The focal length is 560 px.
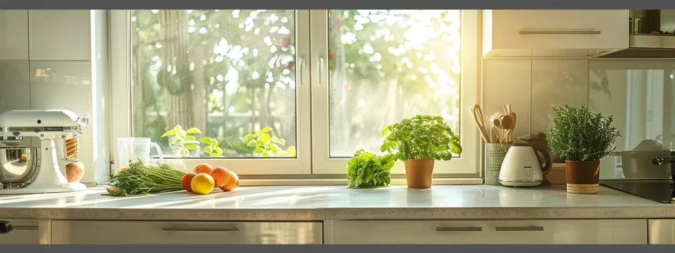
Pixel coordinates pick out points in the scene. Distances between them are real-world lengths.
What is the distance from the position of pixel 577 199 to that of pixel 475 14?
91 cm

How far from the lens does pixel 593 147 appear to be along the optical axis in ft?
6.55

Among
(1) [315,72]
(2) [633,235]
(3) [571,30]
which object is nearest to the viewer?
(2) [633,235]

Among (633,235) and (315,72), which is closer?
(633,235)

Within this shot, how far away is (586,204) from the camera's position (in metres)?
1.74

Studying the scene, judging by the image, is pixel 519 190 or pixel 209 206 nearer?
pixel 209 206

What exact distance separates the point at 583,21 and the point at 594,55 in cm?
34

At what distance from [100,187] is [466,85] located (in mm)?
1571

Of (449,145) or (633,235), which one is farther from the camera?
(449,145)

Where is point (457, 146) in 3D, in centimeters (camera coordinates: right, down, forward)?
(48, 8, 224)

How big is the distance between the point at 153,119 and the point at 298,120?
0.65 metres

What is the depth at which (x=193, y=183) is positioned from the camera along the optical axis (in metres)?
2.04

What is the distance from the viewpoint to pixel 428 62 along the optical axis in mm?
2447

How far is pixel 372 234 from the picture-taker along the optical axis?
172cm

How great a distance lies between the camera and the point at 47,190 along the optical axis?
2111 mm

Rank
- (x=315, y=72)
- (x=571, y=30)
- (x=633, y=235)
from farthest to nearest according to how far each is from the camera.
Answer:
(x=315, y=72) → (x=571, y=30) → (x=633, y=235)

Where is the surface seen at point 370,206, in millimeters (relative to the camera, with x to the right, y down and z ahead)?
(102, 244, 1721)

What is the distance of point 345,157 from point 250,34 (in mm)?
678

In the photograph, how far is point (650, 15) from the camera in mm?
2266

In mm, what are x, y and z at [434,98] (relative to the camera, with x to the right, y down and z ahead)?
(421, -122, 2457)

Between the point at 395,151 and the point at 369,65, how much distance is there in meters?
0.40

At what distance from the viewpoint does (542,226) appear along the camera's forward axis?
1716 millimetres

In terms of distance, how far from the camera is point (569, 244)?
171cm
